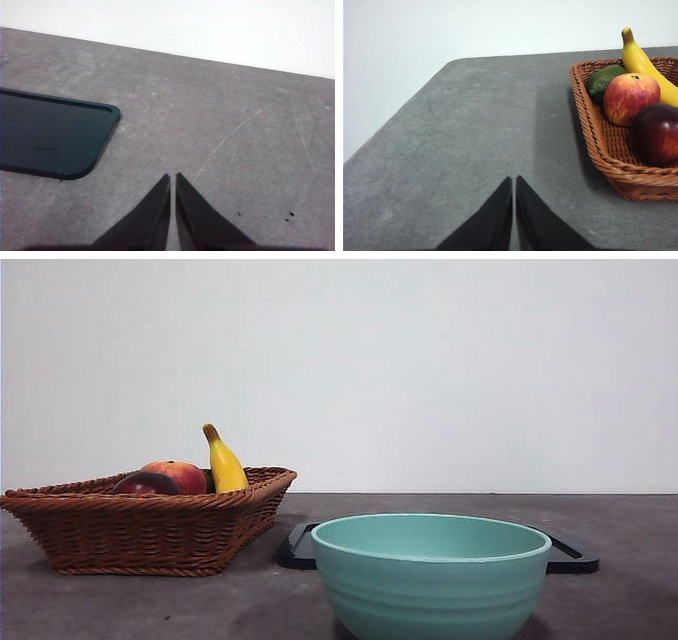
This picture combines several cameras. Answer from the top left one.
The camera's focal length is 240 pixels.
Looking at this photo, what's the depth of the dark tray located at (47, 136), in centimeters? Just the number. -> 31.1
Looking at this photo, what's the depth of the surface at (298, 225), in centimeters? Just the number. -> 25.3
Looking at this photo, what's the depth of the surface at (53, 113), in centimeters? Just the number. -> 35.8
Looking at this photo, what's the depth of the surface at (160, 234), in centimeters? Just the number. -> 8.8
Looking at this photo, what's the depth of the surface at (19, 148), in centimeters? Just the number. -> 28.5
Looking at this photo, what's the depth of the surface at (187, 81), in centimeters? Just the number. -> 54.2
